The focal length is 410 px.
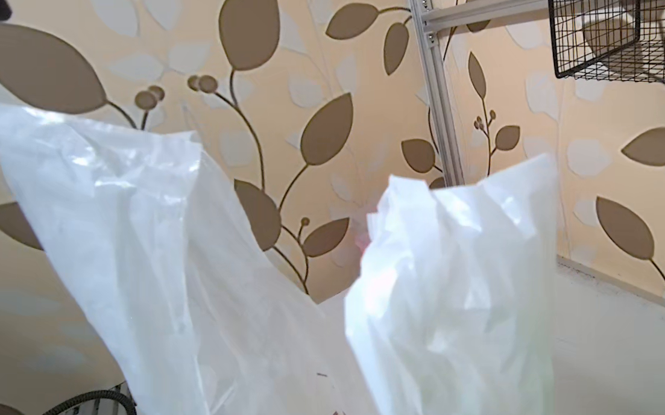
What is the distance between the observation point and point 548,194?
3.91 inches

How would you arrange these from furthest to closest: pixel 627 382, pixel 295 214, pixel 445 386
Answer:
pixel 295 214, pixel 627 382, pixel 445 386

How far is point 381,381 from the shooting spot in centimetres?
8.6

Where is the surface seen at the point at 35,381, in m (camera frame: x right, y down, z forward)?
(-0.457, 0.263, 0.771)

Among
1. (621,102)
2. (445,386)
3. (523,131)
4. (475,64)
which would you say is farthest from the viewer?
(475,64)

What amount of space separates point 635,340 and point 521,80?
0.416 meters

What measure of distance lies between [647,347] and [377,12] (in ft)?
2.357

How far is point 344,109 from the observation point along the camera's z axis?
83.6cm

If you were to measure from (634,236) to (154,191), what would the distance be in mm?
610

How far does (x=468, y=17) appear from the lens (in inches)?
26.84

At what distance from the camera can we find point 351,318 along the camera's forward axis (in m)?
0.097

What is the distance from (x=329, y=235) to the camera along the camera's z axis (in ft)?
2.902

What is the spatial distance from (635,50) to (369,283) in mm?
511

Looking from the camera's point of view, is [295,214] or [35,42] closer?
[35,42]

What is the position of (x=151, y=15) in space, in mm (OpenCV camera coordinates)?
(-260, -268, 710)

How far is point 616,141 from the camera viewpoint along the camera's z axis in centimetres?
49.8

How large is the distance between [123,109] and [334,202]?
37.4cm

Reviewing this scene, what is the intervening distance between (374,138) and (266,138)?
0.219 m

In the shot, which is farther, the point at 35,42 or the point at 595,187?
the point at 35,42

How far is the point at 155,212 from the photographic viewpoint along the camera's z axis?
0.546ft

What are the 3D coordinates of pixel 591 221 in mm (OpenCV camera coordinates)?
(416, 20, 577)

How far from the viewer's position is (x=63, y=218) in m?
0.171
